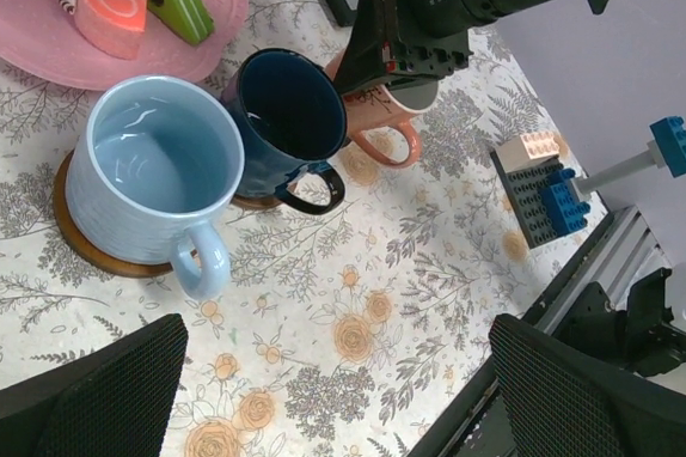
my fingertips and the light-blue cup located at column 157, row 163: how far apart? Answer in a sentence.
The fingertips are 11.0 inches from the light-blue cup located at column 157, row 163.
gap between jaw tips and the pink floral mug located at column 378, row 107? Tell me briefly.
12.0 inches in a straight line.
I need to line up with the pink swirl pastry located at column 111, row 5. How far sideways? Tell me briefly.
Just about 6.7 inches left.
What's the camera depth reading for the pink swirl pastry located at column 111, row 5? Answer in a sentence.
The pink swirl pastry located at column 111, row 5 sits about 14.5 inches away.
